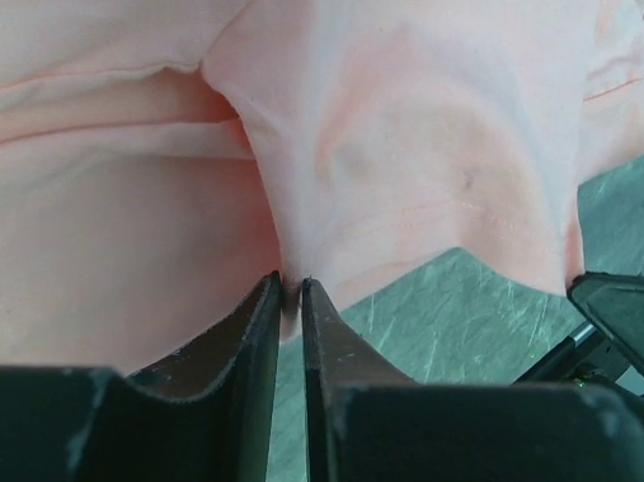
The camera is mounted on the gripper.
[request] how far is the shirt at (414, 110) from the point at (4, 99) in real life
I need it in centimeters.
[reply] 12.0 centimeters.
[request] What's the camera's distance to the shirt at (414, 110)? I need it in centimeters.
[reply] 16.9 centimeters.
[request] How far is the point at (628, 211) from me, looking through this camera? I need it in centimeters.
[reply] 34.5 centimeters.
[request] What's the range from the camera to the point at (4, 99)? I need it in centimeters.
[reply] 11.3 centimeters.
[request] Report the depth value at the point at (276, 69). I need it in centimeters.
[reply] 14.0 centimeters.
[request] What's the distance from my viewpoint to the point at (271, 29)? I need it in centimeters.
[reply] 13.6 centimeters.
[request] The point at (197, 208) and the point at (525, 149): which is further from the camera?
[reply] The point at (525, 149).
[request] Distance of the point at (197, 208) relative to the point at (525, 149)? I need it in centimeters.
[reply] 12.7 centimeters.
